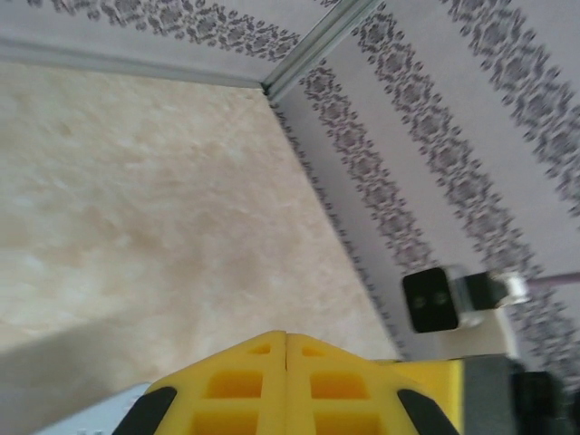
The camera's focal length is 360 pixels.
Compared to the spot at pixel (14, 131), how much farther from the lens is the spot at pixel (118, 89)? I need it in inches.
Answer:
4.1
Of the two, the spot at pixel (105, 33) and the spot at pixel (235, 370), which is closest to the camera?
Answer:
spot at pixel (235, 370)
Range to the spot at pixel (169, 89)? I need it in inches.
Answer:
19.6
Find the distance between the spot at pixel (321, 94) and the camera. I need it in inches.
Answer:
26.7
